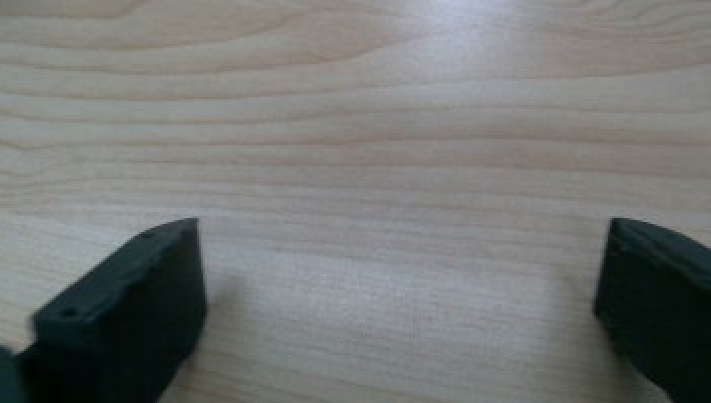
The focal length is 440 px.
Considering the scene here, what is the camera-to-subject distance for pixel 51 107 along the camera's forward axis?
12.8cm

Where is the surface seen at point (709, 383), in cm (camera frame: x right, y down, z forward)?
(5.2, 2.7, 6.2)

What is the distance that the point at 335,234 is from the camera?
108 millimetres

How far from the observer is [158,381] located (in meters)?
0.071

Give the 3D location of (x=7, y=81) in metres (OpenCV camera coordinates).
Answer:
(-0.105, -0.036, 0.133)

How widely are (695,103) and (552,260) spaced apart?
71 mm

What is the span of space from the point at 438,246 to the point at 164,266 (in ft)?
0.202

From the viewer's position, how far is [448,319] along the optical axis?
98 millimetres

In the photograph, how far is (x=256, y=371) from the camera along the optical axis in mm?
94

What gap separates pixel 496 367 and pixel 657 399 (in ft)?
0.111

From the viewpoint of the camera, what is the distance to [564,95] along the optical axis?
12.8cm

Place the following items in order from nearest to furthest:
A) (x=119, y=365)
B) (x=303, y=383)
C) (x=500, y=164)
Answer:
(x=119, y=365) < (x=303, y=383) < (x=500, y=164)

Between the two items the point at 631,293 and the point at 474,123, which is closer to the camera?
the point at 631,293

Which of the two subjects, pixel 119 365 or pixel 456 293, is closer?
pixel 119 365

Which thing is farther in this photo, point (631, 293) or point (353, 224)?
point (353, 224)

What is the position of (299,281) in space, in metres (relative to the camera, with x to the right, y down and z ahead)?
(-0.013, 0.019, 0.103)

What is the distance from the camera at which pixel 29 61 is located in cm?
13.7

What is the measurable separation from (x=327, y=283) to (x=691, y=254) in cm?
7.1

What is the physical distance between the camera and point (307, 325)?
0.098m

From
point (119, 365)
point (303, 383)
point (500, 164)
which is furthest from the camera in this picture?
point (500, 164)

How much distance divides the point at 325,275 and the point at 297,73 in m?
0.064

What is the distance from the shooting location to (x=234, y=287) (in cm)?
10.3

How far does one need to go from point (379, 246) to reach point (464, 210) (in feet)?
0.078
